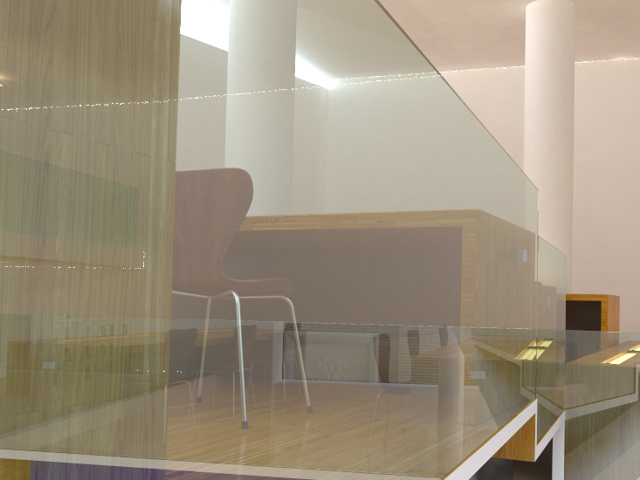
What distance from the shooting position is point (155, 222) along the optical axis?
606 mm

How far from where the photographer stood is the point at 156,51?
0.61m

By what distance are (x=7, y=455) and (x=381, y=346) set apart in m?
0.71

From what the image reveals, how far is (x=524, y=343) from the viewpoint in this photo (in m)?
2.50

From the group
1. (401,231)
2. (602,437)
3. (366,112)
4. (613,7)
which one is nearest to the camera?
(366,112)

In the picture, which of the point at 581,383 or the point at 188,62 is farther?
the point at 581,383

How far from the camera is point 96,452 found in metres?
0.54

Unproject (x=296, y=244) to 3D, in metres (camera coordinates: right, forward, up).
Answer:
(-0.03, 0.85, -0.01)

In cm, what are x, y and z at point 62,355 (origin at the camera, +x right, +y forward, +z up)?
(-17, 51, -8)

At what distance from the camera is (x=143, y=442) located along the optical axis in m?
0.59

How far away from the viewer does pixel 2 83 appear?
0.47 m

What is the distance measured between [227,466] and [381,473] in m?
0.47

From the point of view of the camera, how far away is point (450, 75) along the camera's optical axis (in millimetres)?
8900

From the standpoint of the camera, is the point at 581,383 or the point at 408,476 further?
the point at 581,383

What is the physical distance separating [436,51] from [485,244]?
6738mm

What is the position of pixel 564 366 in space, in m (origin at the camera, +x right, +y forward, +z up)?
(1.21, 3.76, -0.62)

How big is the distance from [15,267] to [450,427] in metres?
1.20

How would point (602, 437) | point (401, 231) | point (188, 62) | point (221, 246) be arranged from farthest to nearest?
point (602, 437), point (401, 231), point (221, 246), point (188, 62)

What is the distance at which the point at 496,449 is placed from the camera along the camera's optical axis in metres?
1.99

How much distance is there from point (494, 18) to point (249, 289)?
7.04 m

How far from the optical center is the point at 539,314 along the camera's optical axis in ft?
9.37

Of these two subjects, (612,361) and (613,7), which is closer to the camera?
(612,361)

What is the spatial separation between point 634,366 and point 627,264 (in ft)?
15.0
